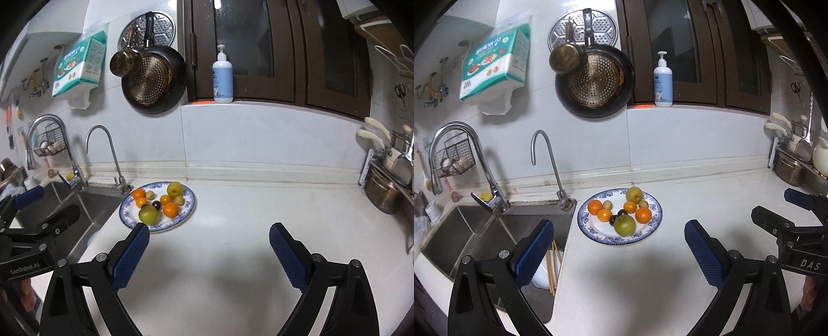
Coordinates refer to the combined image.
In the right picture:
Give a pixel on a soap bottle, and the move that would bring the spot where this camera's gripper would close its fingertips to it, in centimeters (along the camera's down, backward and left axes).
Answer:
(663, 81), offset (-31.3, -26.8, -13.0)

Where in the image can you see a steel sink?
[465, 240]

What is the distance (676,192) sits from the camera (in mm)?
472

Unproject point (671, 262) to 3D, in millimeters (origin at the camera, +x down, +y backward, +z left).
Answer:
(169, -263, -102)

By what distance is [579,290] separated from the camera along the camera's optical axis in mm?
226

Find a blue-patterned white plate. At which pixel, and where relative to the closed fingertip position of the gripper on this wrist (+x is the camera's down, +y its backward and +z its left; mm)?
[648, 229], offset (87, -206, -65)

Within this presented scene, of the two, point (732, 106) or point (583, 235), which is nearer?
point (583, 235)

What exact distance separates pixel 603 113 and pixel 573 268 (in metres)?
0.39

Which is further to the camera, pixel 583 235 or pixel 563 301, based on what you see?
pixel 583 235

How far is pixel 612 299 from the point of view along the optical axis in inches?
8.26

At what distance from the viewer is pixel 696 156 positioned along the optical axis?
516 millimetres

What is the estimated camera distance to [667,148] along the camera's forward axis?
0.50 m

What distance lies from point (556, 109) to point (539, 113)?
0.205 ft

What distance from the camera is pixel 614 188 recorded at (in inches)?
20.53

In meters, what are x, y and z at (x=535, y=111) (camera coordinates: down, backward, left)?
(-0.200, -0.414, 0.257)

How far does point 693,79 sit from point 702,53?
0.12 meters

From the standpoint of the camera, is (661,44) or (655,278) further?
(661,44)

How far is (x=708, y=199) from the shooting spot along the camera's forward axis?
1.372ft

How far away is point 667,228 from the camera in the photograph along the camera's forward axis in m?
0.35

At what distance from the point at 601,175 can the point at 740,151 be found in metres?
0.57
